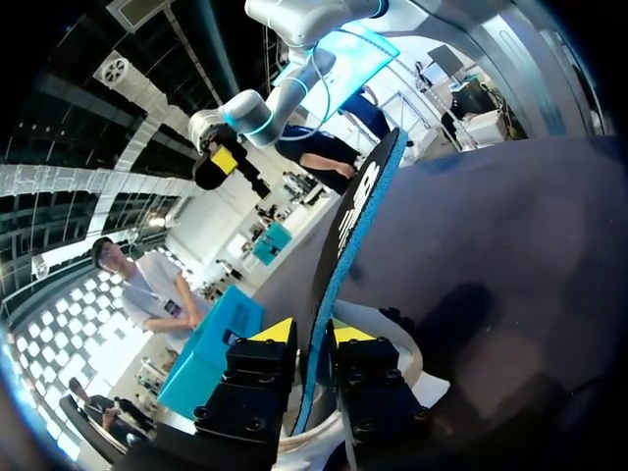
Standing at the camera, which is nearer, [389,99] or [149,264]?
[149,264]

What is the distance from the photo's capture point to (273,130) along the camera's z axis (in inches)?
19.63

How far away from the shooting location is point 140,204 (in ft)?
17.284

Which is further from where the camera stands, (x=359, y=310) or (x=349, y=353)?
(x=359, y=310)

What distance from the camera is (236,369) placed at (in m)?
0.070

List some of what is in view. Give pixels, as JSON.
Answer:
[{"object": "insole", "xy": [353, 226]}]

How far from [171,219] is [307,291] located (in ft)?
25.736

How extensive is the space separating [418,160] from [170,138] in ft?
21.856

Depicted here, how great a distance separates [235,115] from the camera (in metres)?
0.412

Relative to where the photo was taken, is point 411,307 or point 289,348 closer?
point 289,348

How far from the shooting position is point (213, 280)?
20.515 ft

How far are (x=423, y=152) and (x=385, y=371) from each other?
3245 mm

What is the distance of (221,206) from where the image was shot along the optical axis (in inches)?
255.32

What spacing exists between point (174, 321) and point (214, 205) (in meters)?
6.391

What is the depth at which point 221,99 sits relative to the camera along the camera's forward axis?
189.30 inches

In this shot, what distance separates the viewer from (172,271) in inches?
40.37

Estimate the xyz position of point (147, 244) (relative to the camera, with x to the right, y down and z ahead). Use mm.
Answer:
(-6295, 177, 6087)

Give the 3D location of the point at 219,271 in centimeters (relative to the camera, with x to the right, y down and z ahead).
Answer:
(-302.1, 100.8, 619.6)
